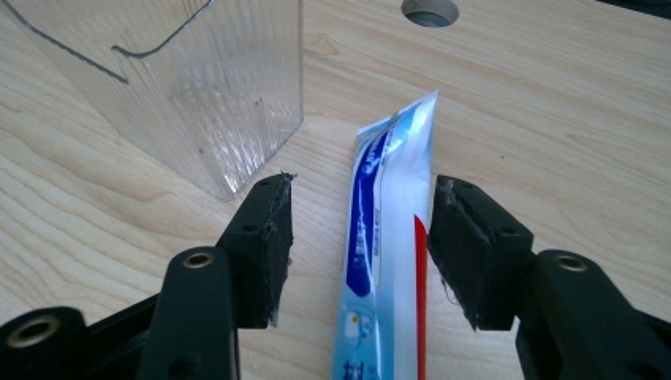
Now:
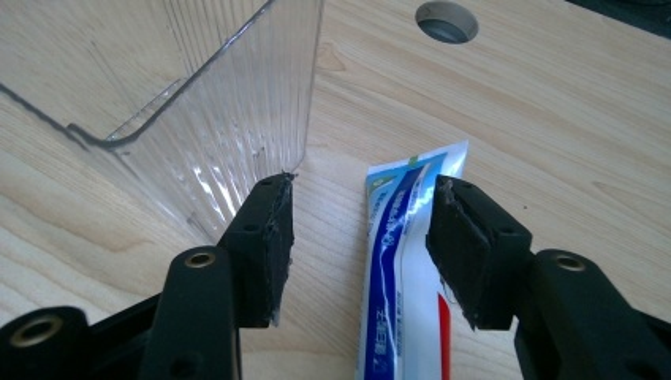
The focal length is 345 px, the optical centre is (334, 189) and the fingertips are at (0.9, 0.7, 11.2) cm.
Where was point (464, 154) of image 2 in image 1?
[433, 101]
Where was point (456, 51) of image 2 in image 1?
[438, 33]
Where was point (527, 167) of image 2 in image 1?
[504, 124]
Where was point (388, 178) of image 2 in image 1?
[372, 131]
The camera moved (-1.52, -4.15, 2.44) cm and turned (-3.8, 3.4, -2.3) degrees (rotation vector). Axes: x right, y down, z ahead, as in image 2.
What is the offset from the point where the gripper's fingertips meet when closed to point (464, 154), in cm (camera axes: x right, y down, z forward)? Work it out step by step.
Same point in image 1: (433, 101)
Lens distortion: small
With the camera's turn undone = (433, 101) rotated by (3.8, -3.4, 2.3) degrees = (417, 81)
Parallax in y = 81 - 154 = -73 px
Pixels from centre = 81 - 189 = -108 px
Depth = (focal length * move down - pixels from centre * move ahead) / parallax = (345 * (-4.15) - (-108) * 2.44) / (-73) = (-1431.75 - (-263.52)) / (-73) = -1168.23 / (-73) = 16.0 cm
Right of the camera = (x - centre x) * depth / focal length = (464 - 334) * 16.0 / 345 = 6.0 cm
Down from the camera = (y - centre y) * depth / focal length = (154 - 189) * 16.0 / 345 = -1.6 cm
Offset = (right, down, depth) - fingertips = (6.0, -1.6, 16.0) - (0.9, 0.7, 11.2) = (5.1, -2.3, 4.8) cm
Would the fingertips close on that exact spot? no
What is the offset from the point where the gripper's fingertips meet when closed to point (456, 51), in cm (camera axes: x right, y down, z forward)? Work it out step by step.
Same point in image 1: (438, 33)
Lens distortion: small
With the camera's turn undone = (438, 33) rotated by (3.8, -3.4, 2.3) degrees = (426, 11)
Parallax in y = 11 - 51 = -40 px
Pixels from centre = 11 - 189 = -178 px
Depth = (focal length * move down - pixels from centre * move ahead) / parallax = (345 * (-4.15) - (-178) * 2.44) / (-40) = (-1431.75 - (-434.32)) / (-40) = -997.43 / (-40) = 24.9 cm
Right of the camera = (x - centre x) * depth / focal length = (456 - 334) * 24.9 / 345 = 8.8 cm
Down from the camera = (y - centre y) * depth / focal length = (51 - 189) * 24.9 / 345 = -10.0 cm
Offset = (right, down, depth) - fingertips = (8.8, -10.0, 24.9) - (0.9, 0.7, 11.2) = (7.9, -10.7, 13.7) cm
Would the fingertips close on that exact spot? no
